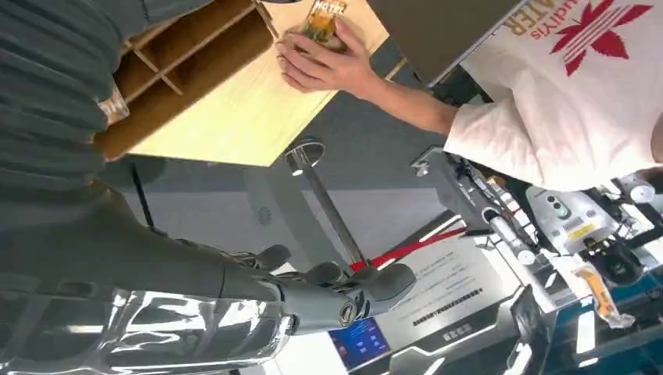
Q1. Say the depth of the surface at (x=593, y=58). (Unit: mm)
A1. About 610 millimeters

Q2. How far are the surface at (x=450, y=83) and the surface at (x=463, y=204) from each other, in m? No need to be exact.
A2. About 1.48 meters

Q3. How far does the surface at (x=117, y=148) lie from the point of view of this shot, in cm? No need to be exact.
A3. About 32 centimeters

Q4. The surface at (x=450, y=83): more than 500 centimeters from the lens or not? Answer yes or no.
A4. No

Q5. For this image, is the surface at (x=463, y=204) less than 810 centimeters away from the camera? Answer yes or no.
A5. Yes

